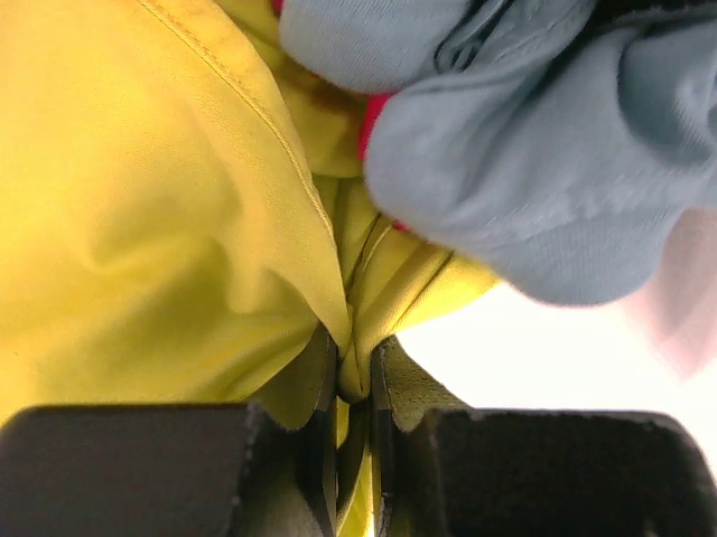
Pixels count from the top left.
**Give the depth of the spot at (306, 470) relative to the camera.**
about 5.4 cm

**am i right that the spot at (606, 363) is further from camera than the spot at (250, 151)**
yes

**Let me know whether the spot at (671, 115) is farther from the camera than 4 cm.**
yes

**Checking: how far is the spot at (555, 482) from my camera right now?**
about 3.0 cm

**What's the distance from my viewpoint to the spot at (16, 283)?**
about 14.2 cm

